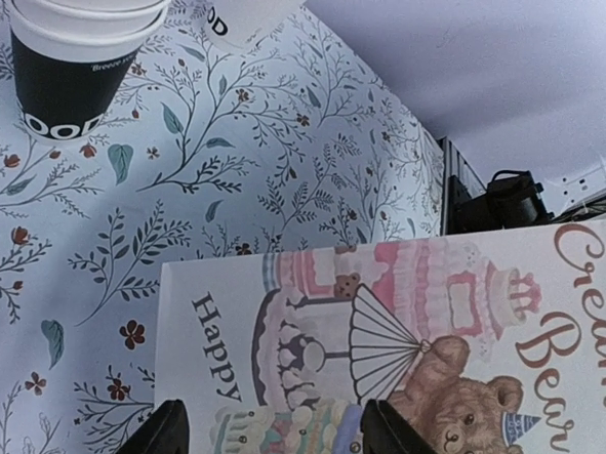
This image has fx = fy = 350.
Input: How far off is the white cup at (55, 17) from whoever took this picture (m)?
Output: 0.104
Input: Would you say the white cup at (55, 17) is left or right of the gripper?
Output: left
Input: In the hand cam, gripper up or down to aim squarely at the white cup at (55, 17)?
Output: up
